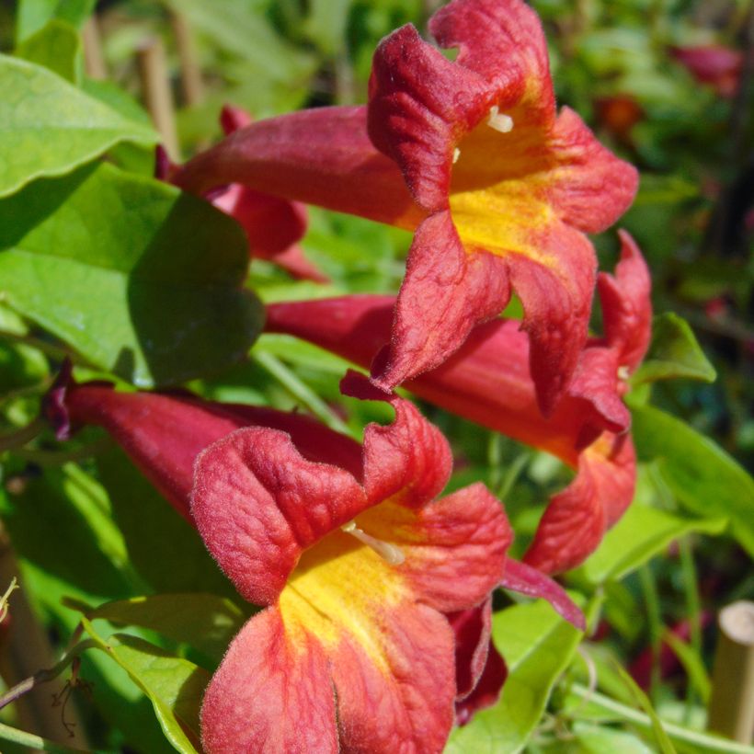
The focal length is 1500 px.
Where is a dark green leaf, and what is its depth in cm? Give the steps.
Position in the image: (181, 618)
Edge pixels: (98, 607), (240, 627)
Size in the image = √((240 − 98)² + (627 − 607)²) = 143 px
True size ≈ 1.7 cm
Depth = focal length × true size / size in the image = 1500 × 1.7 / 143 = 17.8 cm
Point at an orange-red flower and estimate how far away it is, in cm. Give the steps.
Position in the image: (515, 404)
Edge pixels: (272, 304), (634, 453)
Size in the image = √((634 − 272)² + (453 − 304)²) = 391 px
True size ≈ 5.2 cm
Depth = focal length × true size / size in the image = 1500 × 5.2 / 391 = 19.9 cm
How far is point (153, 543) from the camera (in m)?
0.197
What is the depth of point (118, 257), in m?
0.192
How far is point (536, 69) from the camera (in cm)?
18.4
